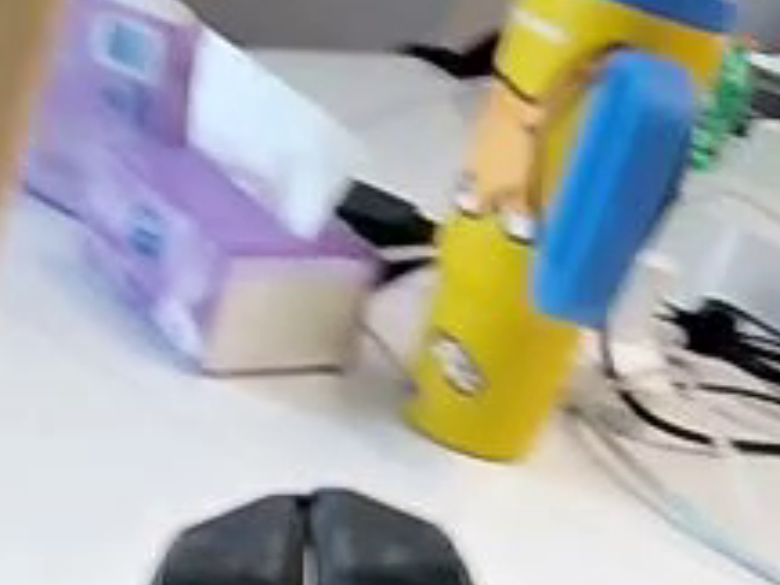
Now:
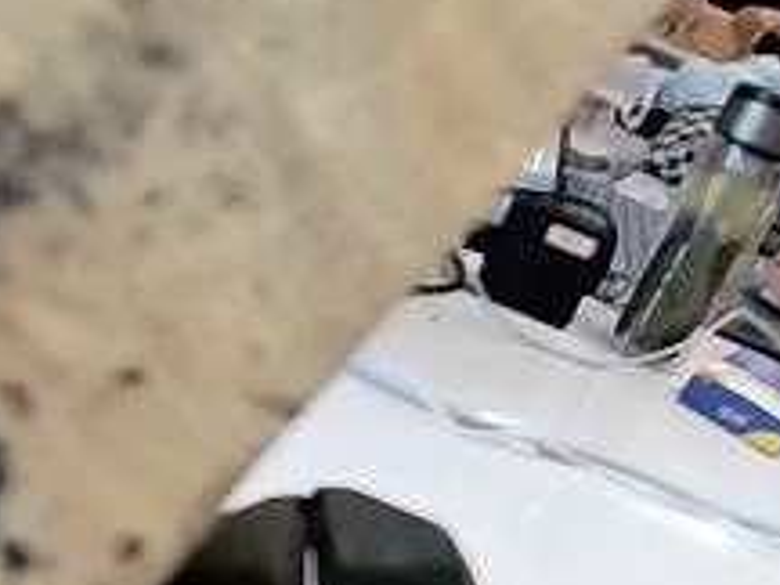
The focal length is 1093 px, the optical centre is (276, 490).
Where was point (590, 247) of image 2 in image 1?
out of view
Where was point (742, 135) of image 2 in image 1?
out of view
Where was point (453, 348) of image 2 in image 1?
out of view
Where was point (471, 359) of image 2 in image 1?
out of view
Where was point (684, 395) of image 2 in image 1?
out of view
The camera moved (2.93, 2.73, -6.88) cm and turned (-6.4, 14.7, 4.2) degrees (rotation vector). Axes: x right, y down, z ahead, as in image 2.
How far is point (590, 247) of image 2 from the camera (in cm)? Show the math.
In image 1: out of view, so can't triangulate
Estimated depth ≈ 77.8 cm
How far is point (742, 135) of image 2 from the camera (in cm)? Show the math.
In image 1: out of view, so can't triangulate
Estimated depth ≈ 72.5 cm
